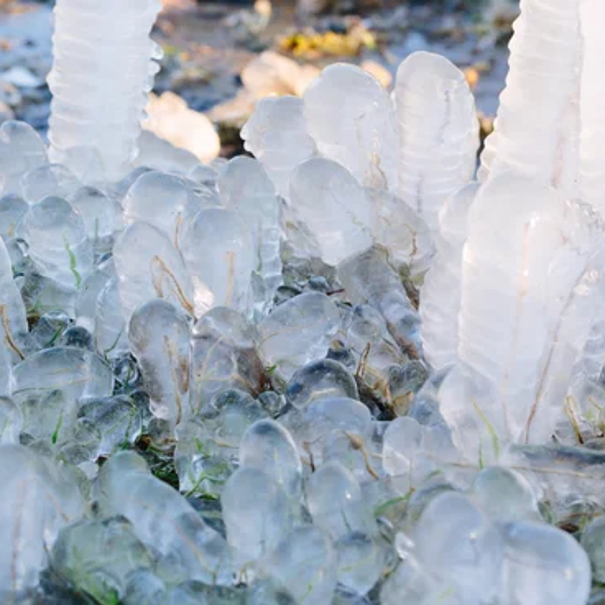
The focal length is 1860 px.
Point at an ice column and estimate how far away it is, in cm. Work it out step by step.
Pixel: (530, 296)
Endpoints: (526, 441), (530, 181)
Size in the image = √((530 − 526)² + (441 − 181)²) = 260 px
True size ≈ 8.5 cm
Distance = focal length × true size ÷ size in the image = 1860 × 8.5 ÷ 260 = 60.8 cm
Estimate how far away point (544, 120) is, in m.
0.69
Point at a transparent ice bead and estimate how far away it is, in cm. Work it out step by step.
Pixel: (254, 515)
Endpoints: (250, 467), (254, 568)
Size in the image = √((254 − 250)² + (568 − 467)²) = 101 px
True size ≈ 3.1 cm
Distance = focal length × true size ÷ size in the image = 1860 × 3.1 ÷ 101 = 57.1 cm
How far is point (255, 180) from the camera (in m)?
0.76
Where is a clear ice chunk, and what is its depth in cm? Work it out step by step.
Pixel: (434, 132)
Endpoints: (433, 53), (436, 230)
Size in the image = √((436 − 433)² + (230 − 53)²) = 177 px
True size ≈ 7.5 cm
Distance = focal length × true size ÷ size in the image = 1860 × 7.5 ÷ 177 = 78.8 cm
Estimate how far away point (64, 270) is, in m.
0.75
